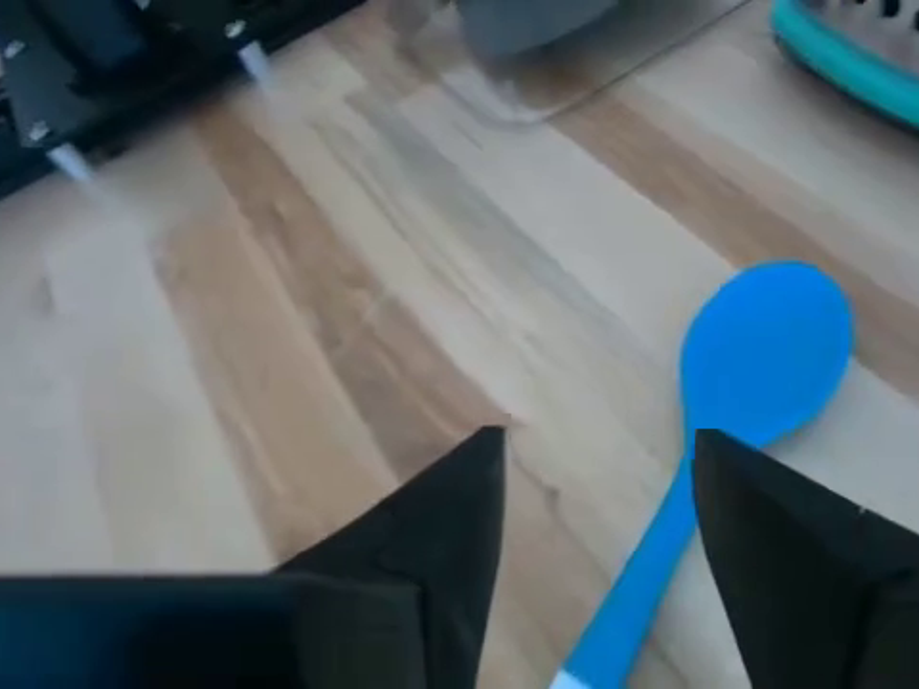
### Measure the sideways offset of the blue spoon at x=766, y=356 from the jaws. (Unit: mm) Tell me briefly.
My estimate is 53mm to the right.

### Give the depth of the blue spoon at x=766, y=356 relative to the camera. (Unit: mm) Tell me briefly.
178mm from the camera.

